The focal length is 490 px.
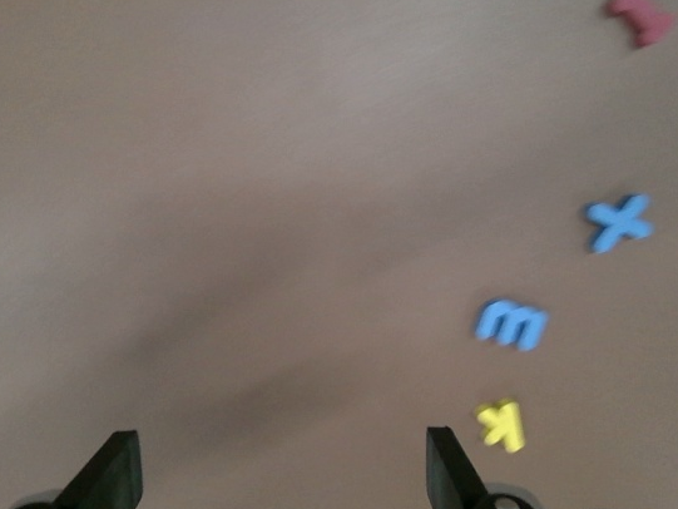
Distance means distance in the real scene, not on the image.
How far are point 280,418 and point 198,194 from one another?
14.2cm

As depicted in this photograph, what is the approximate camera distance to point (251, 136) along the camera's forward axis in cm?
25.8

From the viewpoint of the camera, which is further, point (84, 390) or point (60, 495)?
point (84, 390)

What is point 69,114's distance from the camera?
0.247 m

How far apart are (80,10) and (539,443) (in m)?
0.364

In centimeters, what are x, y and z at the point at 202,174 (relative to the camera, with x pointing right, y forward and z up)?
(-7.4, 26.0, 4.3)

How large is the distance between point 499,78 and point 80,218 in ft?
0.787

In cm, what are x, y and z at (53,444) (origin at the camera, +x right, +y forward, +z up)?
(-17.3, 28.3, -11.5)

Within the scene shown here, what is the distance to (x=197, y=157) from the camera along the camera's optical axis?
258mm

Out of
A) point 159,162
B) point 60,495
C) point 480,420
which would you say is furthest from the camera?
point 480,420

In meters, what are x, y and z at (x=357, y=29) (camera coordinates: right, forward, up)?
(0.010, 0.253, 0.117)

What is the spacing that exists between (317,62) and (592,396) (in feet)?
0.862

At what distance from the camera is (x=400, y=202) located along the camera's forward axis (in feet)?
0.898

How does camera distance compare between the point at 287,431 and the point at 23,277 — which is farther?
the point at 287,431

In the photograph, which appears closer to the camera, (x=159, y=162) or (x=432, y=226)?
(x=159, y=162)

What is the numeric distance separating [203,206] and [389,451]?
189mm

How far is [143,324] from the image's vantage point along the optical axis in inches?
10.76

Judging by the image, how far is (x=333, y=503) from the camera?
0.309m

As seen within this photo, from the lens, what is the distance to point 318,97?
0.844ft

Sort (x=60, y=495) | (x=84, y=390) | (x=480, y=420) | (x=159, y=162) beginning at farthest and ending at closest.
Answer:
(x=480, y=420)
(x=84, y=390)
(x=159, y=162)
(x=60, y=495)

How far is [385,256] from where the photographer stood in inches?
10.99

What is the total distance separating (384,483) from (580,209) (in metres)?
0.206

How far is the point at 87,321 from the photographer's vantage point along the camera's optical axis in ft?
0.885
